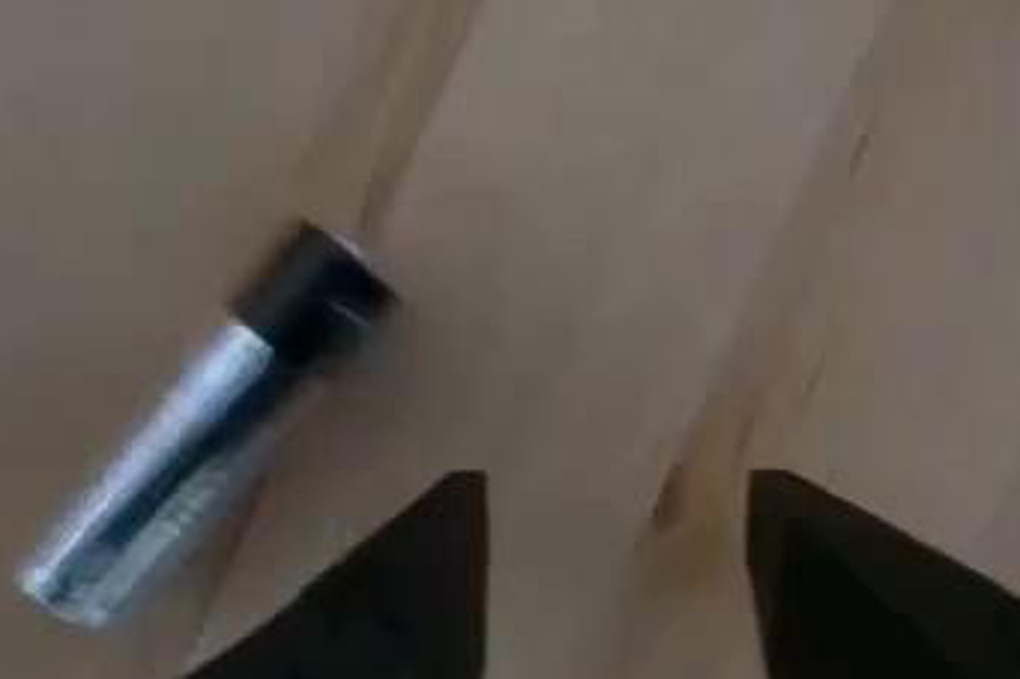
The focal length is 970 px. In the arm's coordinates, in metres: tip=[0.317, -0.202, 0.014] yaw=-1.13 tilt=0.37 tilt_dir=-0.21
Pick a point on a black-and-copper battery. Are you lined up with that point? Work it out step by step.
Black-and-copper battery: pixel (312, 303)
Going straight down, the gripper lands at: (570, 487)
Gap right in the image ≈ -0.033 m
Gap up in the image ≈ 0.024 m
Image right, in the arm's axes = (cos(yaw), sin(yaw)) = (cos(-1.13), sin(-1.13)) = (0.427, -0.904)
Image up, in the arm's axes = (-sin(yaw), cos(yaw)) = (0.904, 0.427)
Move = gap right * image right + gap up * image up = -0.033 * (0.427, -0.904) + 0.024 * (0.904, 0.427) = (0.008, 0.040) m
Goal = tip + move = (0.317, -0.202) + (0.008, 0.040) = (0.325, -0.162) m
Distance to move = sqrt(0.008^2 + 0.040^2) = 0.041 m
Lined up (within 0.02 m)? 0.041 >= 0.02, so no
